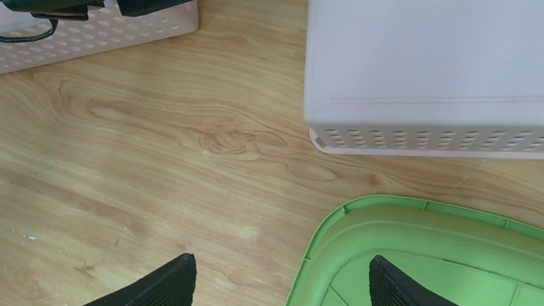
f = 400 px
Give me the fingertip distance to the mint-green bin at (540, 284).
A) 16.1 cm
B) 34.7 cm
Answer:
A
